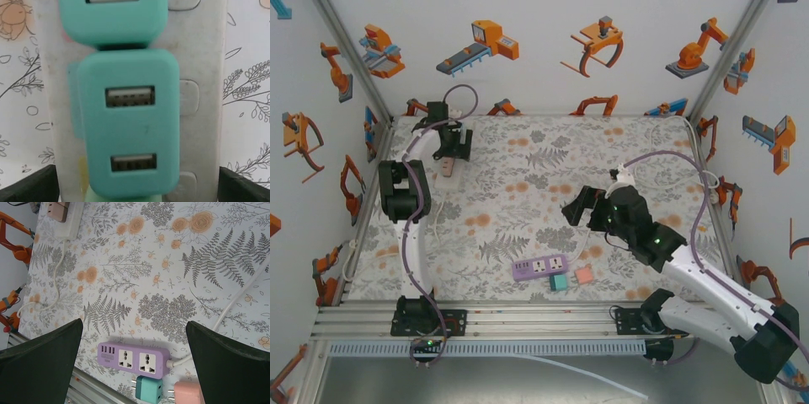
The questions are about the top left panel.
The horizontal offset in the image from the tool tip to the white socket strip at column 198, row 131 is 25 mm to the right.
